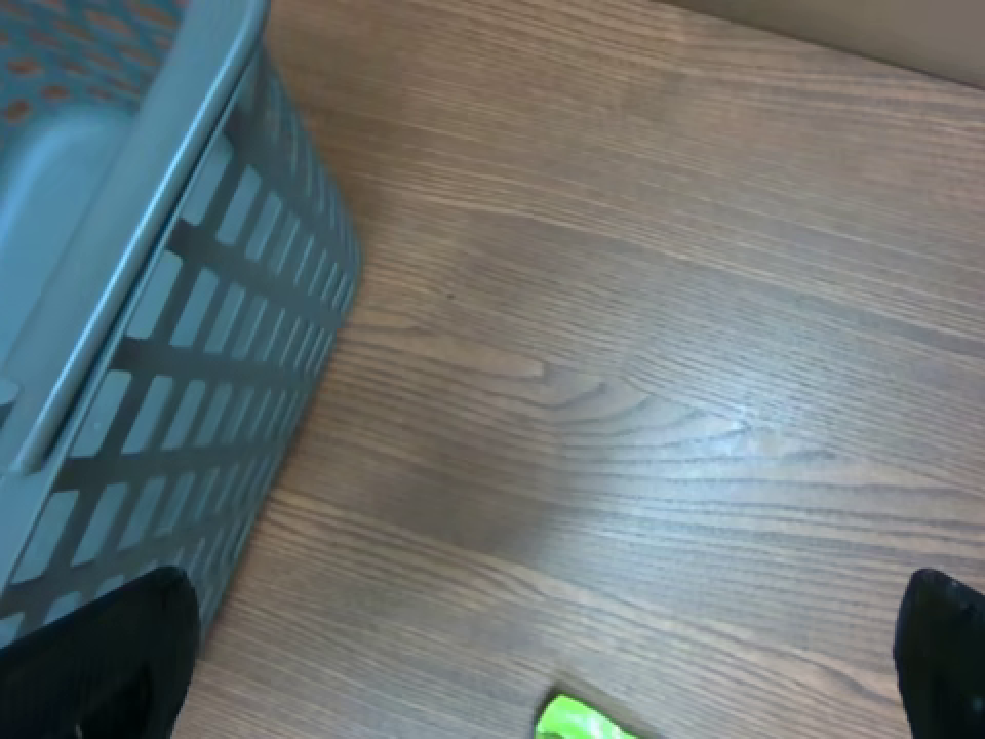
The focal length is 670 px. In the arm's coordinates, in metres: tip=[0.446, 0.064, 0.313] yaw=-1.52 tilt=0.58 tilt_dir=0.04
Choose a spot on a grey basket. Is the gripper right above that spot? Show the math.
Grey basket: pixel (120, 253)
Spot straight below the gripper: (532, 488)
Error right in the picture: about -0.095 m
Error up in the picture: about 0.066 m
Picture right, in the arm's axes = (cos(yaw), sin(yaw)) = (cos(-1.52), sin(-1.52)) = (0.051, -0.999)
Picture up, in the arm's axes = (-sin(yaw), cos(yaw)) = (0.999, 0.051)
Move = error right * picture right + error up * picture up = -0.095 * (0.051, -0.999) + 0.066 * (0.999, 0.051) = (0.061, 0.098) m
New position = tip + move = (0.446, 0.064) + (0.061, 0.098) = (0.507, 0.162) m
Length of the move = sqrt(0.061^2 + 0.098^2) = 0.115 m
Lined up (within 0.02 m)? 0.115 >= 0.02, so no
